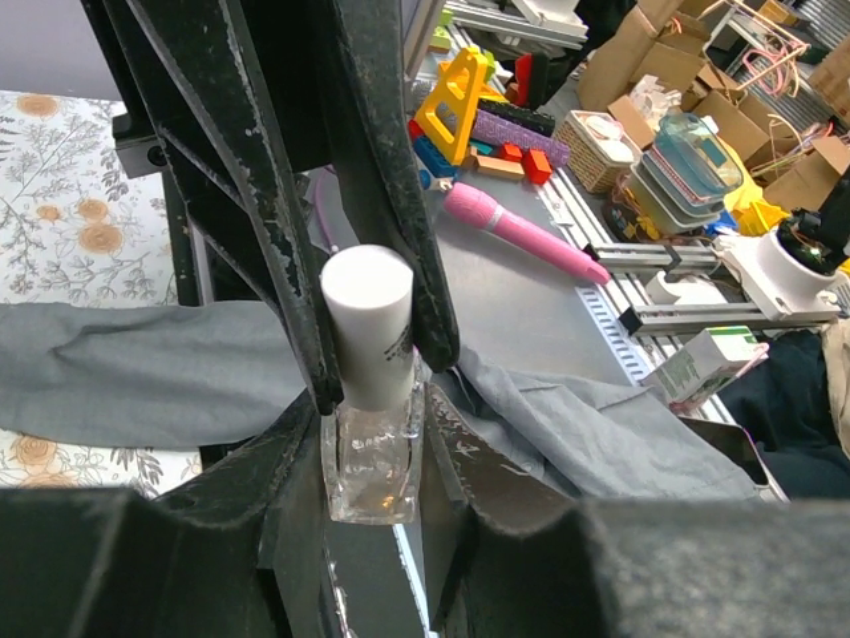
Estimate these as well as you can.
Looking from the bottom of the picture upward, is the white cap seen at (367, 273) seen earlier than the bottle seen at (371, 431)?
a) no b) yes
a
If fog creeps into the image from the bottom edge, which of the bottle seen at (371, 431) or the white cap seen at (367, 273) is swallowed first?
a) the bottle b) the white cap
a
